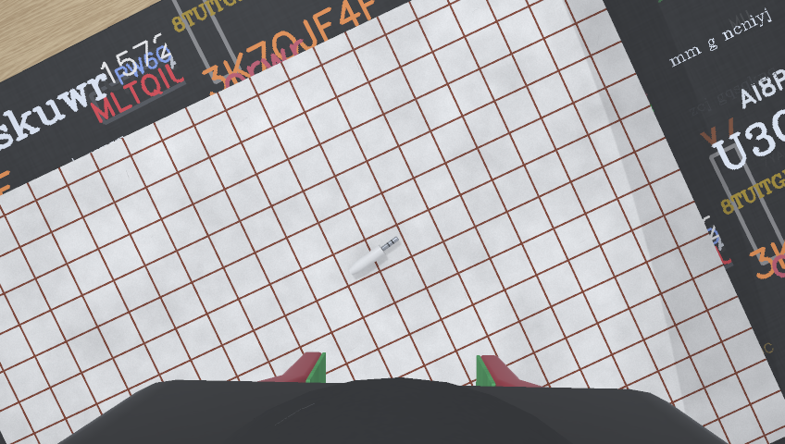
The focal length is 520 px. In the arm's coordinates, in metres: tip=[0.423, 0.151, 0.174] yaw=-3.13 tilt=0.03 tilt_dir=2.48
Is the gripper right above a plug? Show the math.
Plug: at (370, 257)
Where the gripper would land: (396, 277)
Offset right in the image ≈ -0.019 m
Offset up in the image ≈ 0.015 m
Image right, in the arm's axes = (cos(yaw), sin(yaw)) = (cos(-3.13), sin(-3.13)) = (-1.000, -0.012)
Image up, in the arm's axes = (-sin(yaw), cos(yaw)) = (0.012, -1.000)
Move = offset right × image right + offset up × image up = -0.019 × (-1.000, -0.012) + 0.015 × (0.012, -1.000) = (0.019, -0.015) m
Goal = tip + move = (0.423, 0.151) + (0.019, -0.015) = (0.442, 0.136) m
Length of the move = √(0.019² + (-0.015)²) = 0.024 m
Lined up (within 0.02 m)? 0.024 ≥ 0.02, so no
